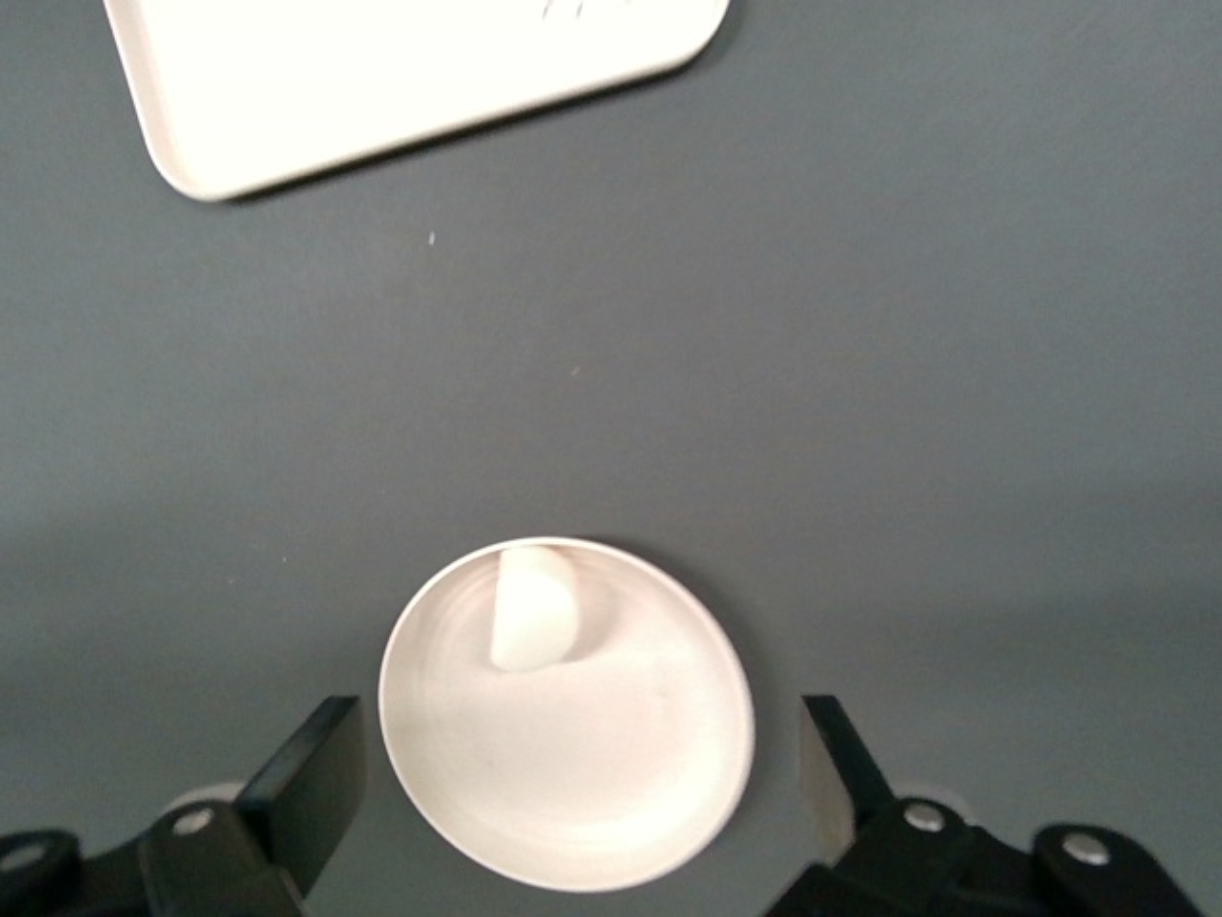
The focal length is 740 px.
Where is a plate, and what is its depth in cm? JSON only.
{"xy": [587, 772], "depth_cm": 40.8}
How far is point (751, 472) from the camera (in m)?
0.38
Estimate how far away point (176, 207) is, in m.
0.40
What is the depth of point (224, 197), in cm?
38.5
